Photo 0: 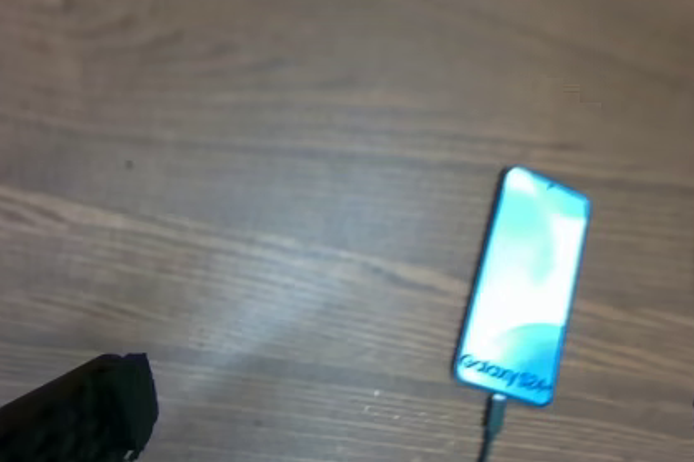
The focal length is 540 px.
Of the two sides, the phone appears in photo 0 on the right.
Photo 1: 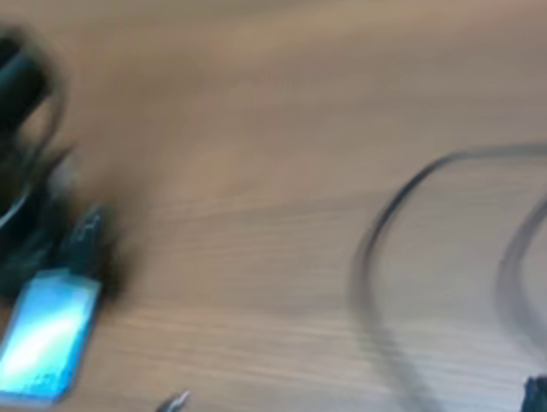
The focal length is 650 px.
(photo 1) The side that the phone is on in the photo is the left.
